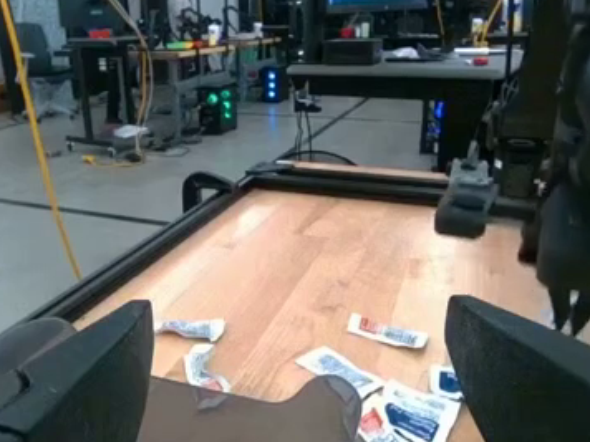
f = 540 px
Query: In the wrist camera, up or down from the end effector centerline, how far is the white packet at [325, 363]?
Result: down by 178 millimeters
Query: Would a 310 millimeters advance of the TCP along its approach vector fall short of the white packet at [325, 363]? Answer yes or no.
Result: no
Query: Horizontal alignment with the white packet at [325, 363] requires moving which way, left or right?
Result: right
